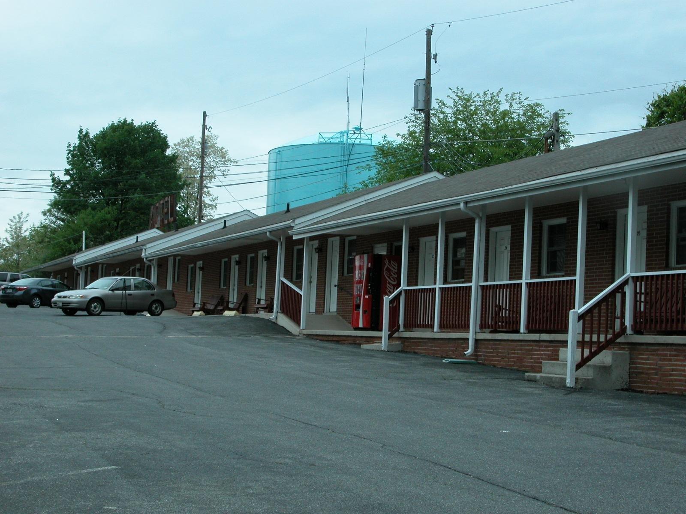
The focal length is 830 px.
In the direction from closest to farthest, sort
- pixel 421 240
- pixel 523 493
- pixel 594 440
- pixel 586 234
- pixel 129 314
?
1. pixel 523 493
2. pixel 594 440
3. pixel 586 234
4. pixel 421 240
5. pixel 129 314

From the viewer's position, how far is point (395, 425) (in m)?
9.09

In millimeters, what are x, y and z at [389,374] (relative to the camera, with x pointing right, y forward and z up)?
(804, 14250, -2008)

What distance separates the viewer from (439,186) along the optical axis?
22.4 m

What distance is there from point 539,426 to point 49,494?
18.1 ft

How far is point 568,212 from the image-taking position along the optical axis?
56.3 feet

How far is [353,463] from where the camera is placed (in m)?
7.05

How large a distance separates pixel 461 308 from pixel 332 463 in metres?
11.0

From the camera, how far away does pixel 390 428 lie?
887cm

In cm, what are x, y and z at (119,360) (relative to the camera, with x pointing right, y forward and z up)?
(-402, 1497, -186)

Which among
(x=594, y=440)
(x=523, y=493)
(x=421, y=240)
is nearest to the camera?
(x=523, y=493)

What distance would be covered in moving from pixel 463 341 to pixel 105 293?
17.4m

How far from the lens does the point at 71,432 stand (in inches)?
315

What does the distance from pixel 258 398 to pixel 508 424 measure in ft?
10.8

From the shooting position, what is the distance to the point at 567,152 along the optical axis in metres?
19.4

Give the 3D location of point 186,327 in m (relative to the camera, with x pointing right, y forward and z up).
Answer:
(-4.43, 23.55, -2.01)

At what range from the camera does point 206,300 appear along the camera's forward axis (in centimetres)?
3512

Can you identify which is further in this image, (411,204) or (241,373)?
(411,204)

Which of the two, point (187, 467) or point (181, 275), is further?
point (181, 275)

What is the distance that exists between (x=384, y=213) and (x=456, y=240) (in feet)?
8.07

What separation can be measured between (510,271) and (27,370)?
414 inches

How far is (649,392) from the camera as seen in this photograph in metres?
12.7

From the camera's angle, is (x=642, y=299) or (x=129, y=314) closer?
(x=642, y=299)
